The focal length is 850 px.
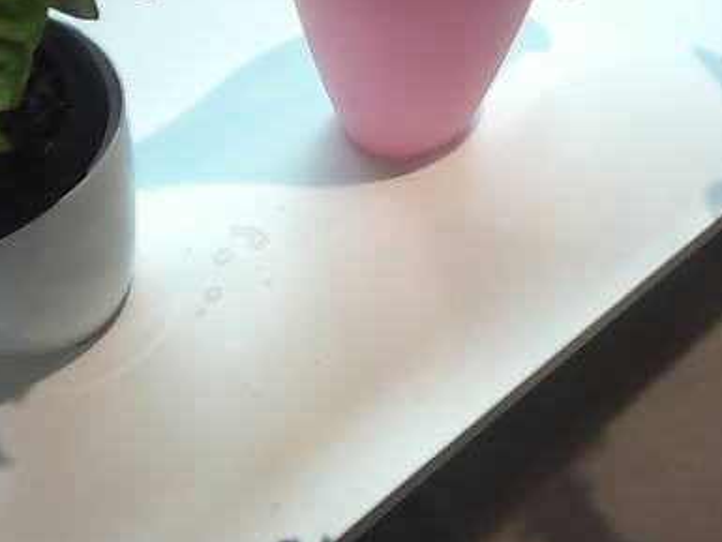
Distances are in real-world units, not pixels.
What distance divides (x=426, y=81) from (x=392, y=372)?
14.8 centimetres

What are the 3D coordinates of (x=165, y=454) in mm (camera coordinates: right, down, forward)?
(-90, 85, 401)

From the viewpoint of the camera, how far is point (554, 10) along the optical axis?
583 mm

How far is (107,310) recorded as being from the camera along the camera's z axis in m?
0.422

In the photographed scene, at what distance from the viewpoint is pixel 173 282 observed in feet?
1.485

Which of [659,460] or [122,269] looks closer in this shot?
[122,269]

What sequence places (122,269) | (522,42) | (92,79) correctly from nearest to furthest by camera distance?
(92,79)
(122,269)
(522,42)

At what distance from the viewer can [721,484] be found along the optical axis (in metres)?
1.127

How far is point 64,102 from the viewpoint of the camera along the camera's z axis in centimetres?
34.9

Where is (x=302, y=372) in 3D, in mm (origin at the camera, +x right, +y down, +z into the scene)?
(-29, 50, 426)

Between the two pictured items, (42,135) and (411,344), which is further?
(411,344)

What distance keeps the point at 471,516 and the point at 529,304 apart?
2.326 feet

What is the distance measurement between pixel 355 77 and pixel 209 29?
0.169 meters

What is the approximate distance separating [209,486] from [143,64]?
27.9 centimetres

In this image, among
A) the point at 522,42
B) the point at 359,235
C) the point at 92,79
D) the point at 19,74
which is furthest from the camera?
the point at 522,42

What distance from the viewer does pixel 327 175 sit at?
1.628ft

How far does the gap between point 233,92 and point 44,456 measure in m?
0.243

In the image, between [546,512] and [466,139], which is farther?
[546,512]

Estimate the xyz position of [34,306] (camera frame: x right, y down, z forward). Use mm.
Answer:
(-138, 15, 368)

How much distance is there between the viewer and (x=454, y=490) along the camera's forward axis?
1.113 metres

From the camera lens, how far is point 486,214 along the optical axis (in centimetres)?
48.4

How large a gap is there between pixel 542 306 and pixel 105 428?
22.7 centimetres

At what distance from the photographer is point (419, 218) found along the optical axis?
18.93 inches
